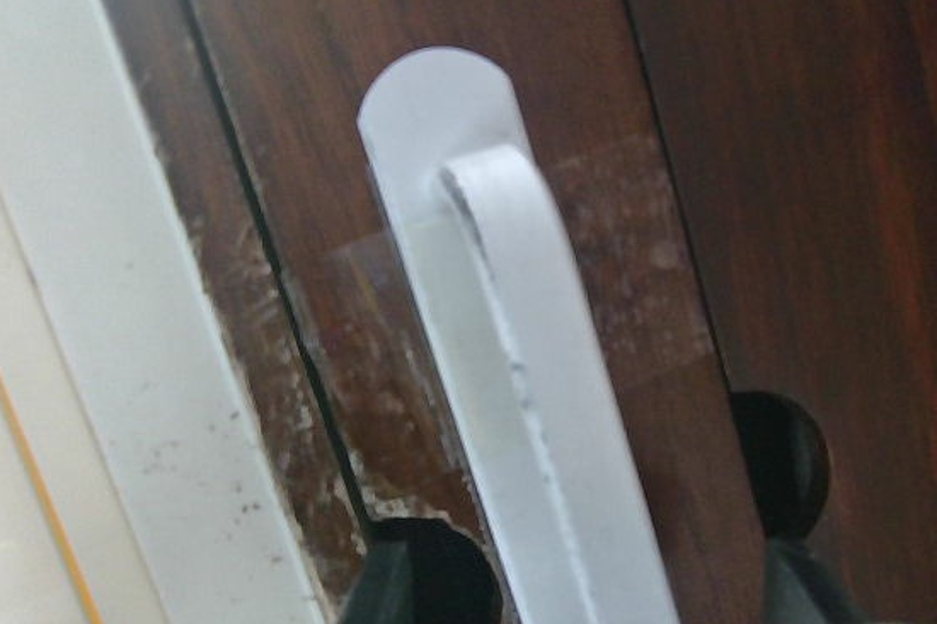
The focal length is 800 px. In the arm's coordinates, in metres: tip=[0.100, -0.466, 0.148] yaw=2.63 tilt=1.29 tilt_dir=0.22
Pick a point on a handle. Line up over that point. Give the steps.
Handle: at (566, 519)
Where the gripper would land: (691, 517)
Error right in the picture: about 0.008 m (as if seen from straight overhead; perspective puts the point's pixel left of the landing spot)
Error up in the picture: about 0.035 m
Picture right, in the arm's axes = (cos(yaw), sin(yaw)) = (cos(2.63), sin(2.63)) = (-0.872, 0.490)
Picture up, in the arm's axes = (-sin(yaw), cos(yaw)) = (-0.490, -0.872)
Move = error right * picture right + error up * picture up = 0.008 * (-0.872, 0.490) + 0.035 * (-0.490, -0.872) = (-0.024, -0.027) m
Target = tip + move = (0.100, -0.466) + (-0.024, -0.027) = (0.076, -0.493) m
Distance to move = sqrt((-0.024)^2 + (-0.027)^2) = 0.036 m
Lined up before the move (within 0.02 m)? 0.036 >= 0.02, so no
